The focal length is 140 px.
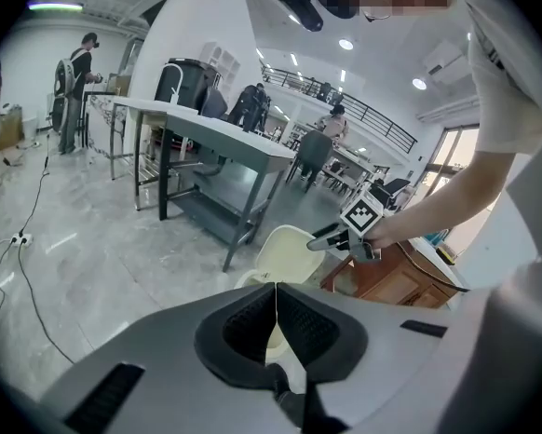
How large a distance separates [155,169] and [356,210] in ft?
4.863

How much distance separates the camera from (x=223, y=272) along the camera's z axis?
2.804ft

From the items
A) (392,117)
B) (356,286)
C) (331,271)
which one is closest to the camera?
(356,286)

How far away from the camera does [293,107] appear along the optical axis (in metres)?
4.923

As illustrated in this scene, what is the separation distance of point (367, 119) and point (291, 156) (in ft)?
20.440

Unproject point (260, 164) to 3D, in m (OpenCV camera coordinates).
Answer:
(-0.041, -0.198, 0.510)

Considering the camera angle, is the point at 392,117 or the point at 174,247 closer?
the point at 174,247

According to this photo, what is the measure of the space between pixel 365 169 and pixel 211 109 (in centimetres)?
207.0

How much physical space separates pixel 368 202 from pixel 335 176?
80.30 inches

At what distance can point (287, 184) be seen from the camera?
1991 mm

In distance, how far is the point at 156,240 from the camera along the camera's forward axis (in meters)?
0.793

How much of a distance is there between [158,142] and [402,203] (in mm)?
6516

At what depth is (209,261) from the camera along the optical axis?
87.1 cm

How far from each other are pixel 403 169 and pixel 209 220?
6952 millimetres

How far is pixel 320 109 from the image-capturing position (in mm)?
4616

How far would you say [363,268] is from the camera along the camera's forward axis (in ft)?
2.221

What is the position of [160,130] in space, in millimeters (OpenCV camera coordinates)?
(-1274, -981, 1222)

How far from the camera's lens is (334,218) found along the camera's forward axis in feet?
5.560

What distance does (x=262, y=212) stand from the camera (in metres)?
0.994

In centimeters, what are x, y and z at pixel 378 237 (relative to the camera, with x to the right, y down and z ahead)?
(24.5, 4.9, 27.3)

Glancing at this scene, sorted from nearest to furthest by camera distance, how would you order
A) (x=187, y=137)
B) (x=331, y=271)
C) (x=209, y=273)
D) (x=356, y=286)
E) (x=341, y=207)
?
(x=187, y=137), (x=356, y=286), (x=209, y=273), (x=331, y=271), (x=341, y=207)

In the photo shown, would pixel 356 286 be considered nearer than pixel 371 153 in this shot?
Yes

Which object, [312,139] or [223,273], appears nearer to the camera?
[223,273]
